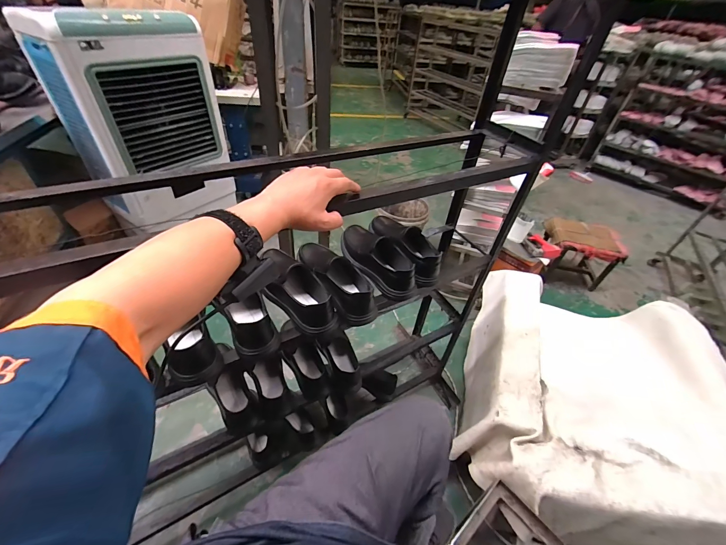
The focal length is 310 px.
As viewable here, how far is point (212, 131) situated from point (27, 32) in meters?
0.703

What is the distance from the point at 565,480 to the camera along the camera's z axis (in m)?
0.813

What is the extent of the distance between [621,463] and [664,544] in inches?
10.69

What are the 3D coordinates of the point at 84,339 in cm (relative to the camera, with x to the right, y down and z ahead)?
(-16.0, 3.9, 18.0)

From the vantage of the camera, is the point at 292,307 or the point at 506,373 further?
the point at 506,373

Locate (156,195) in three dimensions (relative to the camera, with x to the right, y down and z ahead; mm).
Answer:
(-1050, -392, 1591)

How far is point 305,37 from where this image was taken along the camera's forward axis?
1603 mm

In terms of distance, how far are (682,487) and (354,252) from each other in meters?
1.061

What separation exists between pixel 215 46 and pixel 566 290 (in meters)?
2.486

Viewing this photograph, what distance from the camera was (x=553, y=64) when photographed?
3.450ft

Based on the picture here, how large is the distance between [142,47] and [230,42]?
625 millimetres

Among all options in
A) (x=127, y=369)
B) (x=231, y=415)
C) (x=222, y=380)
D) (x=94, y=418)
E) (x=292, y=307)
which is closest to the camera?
(x=94, y=418)

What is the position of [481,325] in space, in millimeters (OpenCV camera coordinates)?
(537, 239, 1419)

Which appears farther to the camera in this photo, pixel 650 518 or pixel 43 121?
pixel 43 121

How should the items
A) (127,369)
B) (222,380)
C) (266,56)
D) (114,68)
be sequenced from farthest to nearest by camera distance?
(114,68) > (266,56) > (222,380) > (127,369)

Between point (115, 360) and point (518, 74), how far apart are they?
4.640 ft

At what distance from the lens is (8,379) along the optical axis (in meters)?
0.152

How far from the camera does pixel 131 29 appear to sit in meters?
1.270

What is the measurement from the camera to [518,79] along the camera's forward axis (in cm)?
113.6

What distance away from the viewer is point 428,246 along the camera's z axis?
0.824 metres

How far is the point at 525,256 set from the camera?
60.72 inches

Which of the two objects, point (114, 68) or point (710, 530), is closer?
point (710, 530)

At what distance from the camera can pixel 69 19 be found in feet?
3.708
